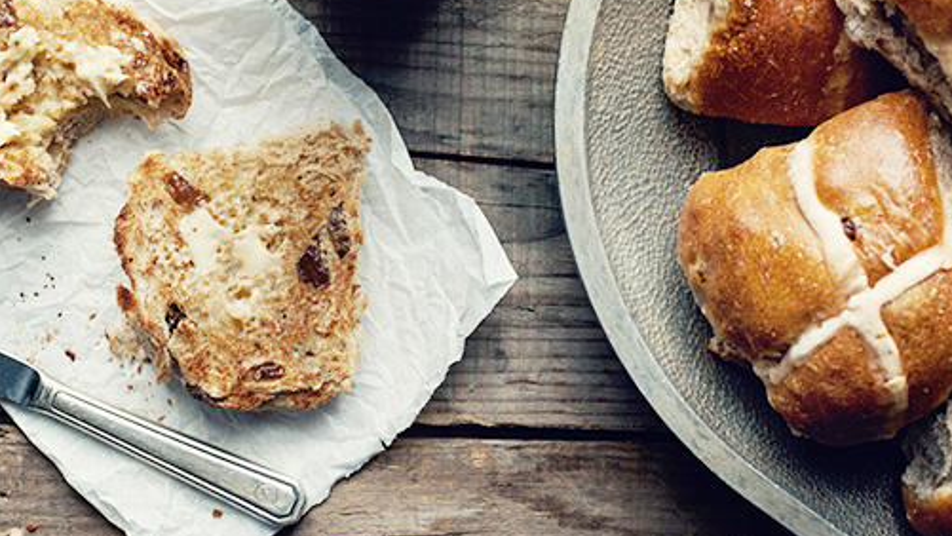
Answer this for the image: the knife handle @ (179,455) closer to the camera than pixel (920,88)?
Nope
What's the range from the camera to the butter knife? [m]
0.375
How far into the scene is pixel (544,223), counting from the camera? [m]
0.386
